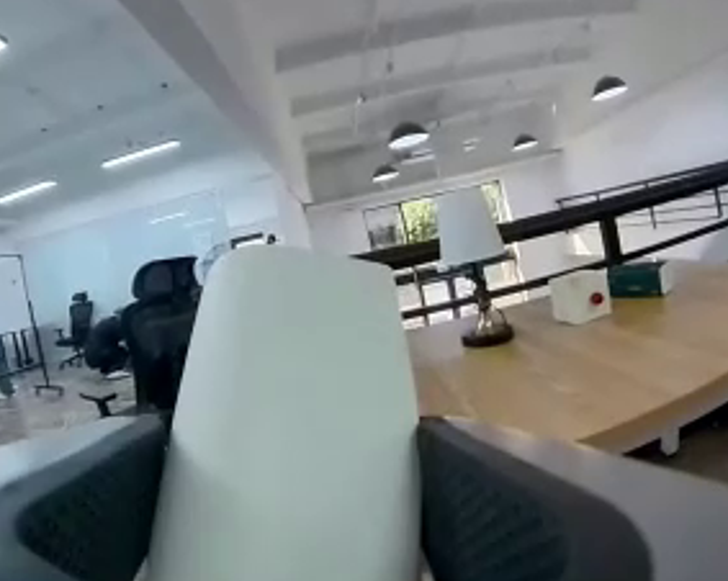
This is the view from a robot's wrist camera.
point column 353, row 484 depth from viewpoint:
0.1 metres
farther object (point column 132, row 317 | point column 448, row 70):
point column 448, row 70
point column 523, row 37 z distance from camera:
6.1 metres
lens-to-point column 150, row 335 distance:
1.9 metres
